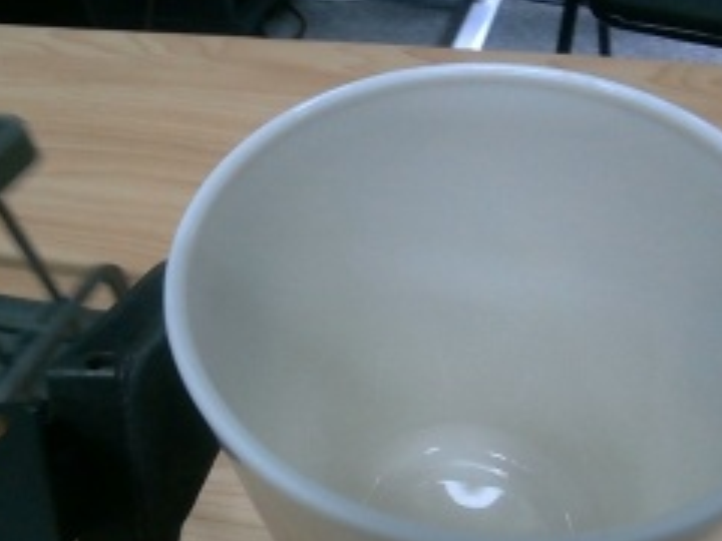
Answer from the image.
camera to the smooth white cup at x=506, y=335 distance pls
In meters, please. Just the number. -> 0.113
camera to the spot at x=230, y=503 distance pls
In meters, please. Just the number. -> 0.187
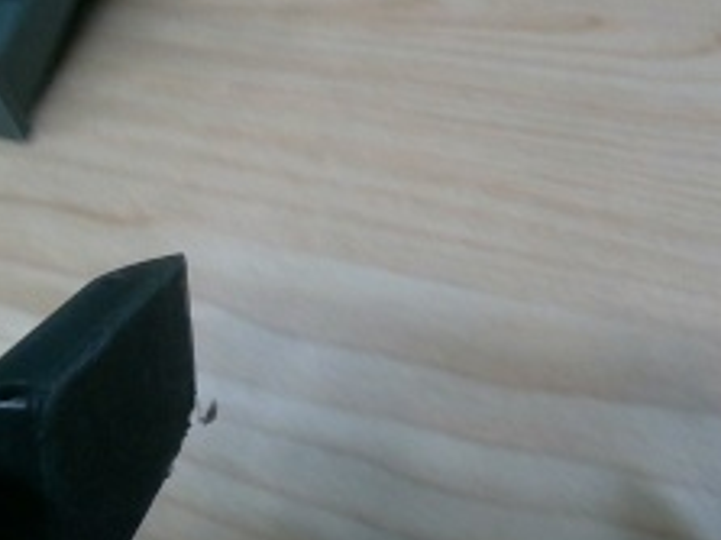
camera to the spot at x=425, y=415 distance pls
In meters, please. Just the number. -> 0.123
camera to the spot at x=457, y=324 distance pls
In meters, please. Just the number. -> 0.133
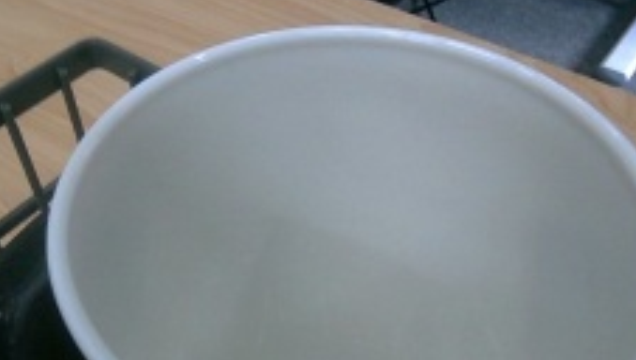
camera to the spot at x=175, y=97 distance pls
In meters, please. Just the number. -> 0.082
camera to the white cup at x=367, y=279 distance pls
In meters, please. Just the number. -> 0.115
